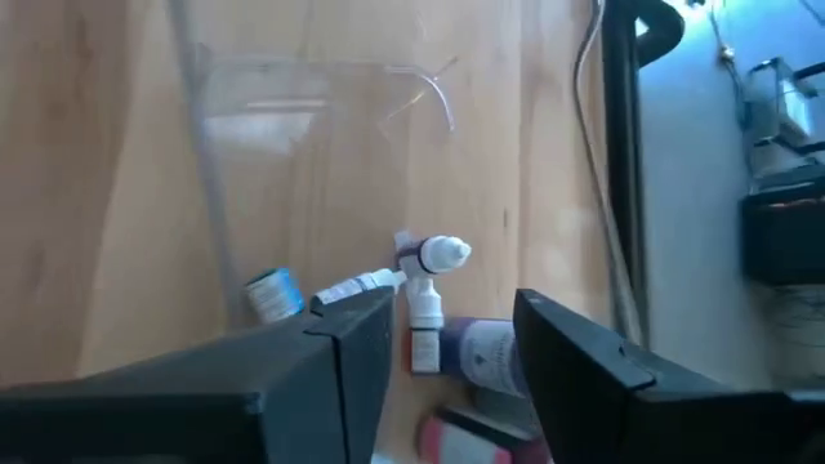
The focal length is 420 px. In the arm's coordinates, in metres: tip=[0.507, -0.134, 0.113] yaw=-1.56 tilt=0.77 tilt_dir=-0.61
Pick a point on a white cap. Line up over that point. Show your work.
White cap: pixel (445, 250)
Where the gripper would land: (329, 316)
Error right in the image ≈ 0.051 m
Error up in the image ≈ 0.033 m
Image right, in the arm's axes = (cos(yaw), sin(yaw)) = (cos(-1.56), sin(-1.56)) = (0.011, -1.000)
Image up, in the arm's axes = (-sin(yaw), cos(yaw)) = (1.000, 0.011)
Move = error right × image right + error up × image up = 0.051 × (0.011, -1.000) + 0.033 × (1.000, 0.011) = (0.034, -0.051) m
Target = tip + move = (0.507, -0.134) + (0.034, -0.051) = (0.541, -0.185) m
Distance to move = √(0.034² + (-0.051)²) = 0.061 m
Already lined up (within 0.02 m)? 0.061 ≥ 0.02, so no
